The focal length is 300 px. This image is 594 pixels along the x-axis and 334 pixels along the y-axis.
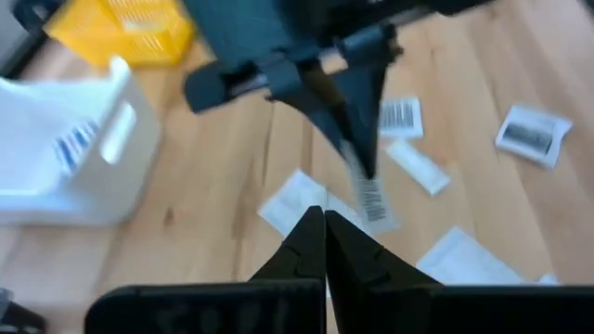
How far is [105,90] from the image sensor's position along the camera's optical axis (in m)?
0.298

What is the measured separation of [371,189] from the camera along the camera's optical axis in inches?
7.23

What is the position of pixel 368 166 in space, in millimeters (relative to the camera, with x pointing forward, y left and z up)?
(183, -41, 2)

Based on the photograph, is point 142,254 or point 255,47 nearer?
point 255,47

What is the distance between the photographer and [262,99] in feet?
1.090

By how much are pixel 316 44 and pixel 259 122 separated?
0.171m

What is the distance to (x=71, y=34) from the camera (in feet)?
1.147

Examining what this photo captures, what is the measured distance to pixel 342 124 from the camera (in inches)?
6.99

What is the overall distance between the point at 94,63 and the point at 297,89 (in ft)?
1.207

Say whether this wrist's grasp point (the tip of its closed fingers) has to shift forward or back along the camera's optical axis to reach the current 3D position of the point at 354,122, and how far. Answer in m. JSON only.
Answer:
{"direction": "forward", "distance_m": 0.062}

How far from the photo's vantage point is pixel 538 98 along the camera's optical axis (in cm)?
29.1

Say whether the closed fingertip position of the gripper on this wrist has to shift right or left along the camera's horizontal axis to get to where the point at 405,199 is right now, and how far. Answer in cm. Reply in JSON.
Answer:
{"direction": "right", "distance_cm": 7.8}

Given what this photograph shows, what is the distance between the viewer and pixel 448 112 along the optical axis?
0.967ft

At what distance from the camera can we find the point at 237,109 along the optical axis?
0.329 metres

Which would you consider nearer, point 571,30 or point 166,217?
point 166,217

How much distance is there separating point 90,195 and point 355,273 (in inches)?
9.28

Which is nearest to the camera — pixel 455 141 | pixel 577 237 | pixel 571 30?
pixel 577 237

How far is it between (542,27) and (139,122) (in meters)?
0.450

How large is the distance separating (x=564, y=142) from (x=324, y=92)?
239mm

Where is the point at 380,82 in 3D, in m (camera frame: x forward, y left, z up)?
(0.161, -0.044, 0.047)

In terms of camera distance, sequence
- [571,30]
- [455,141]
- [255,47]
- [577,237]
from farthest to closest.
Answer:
[571,30] > [455,141] > [577,237] > [255,47]

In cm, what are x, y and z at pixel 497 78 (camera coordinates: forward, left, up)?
(31.1, -20.7, 9.5)

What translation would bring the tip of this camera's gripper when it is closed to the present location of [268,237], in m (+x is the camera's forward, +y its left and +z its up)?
(0.139, 0.036, -0.037)

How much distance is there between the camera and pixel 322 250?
0.241ft

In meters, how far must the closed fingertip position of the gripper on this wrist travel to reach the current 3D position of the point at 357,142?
0.081

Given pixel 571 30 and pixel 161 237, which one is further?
pixel 571 30

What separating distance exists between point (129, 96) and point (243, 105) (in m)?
0.112
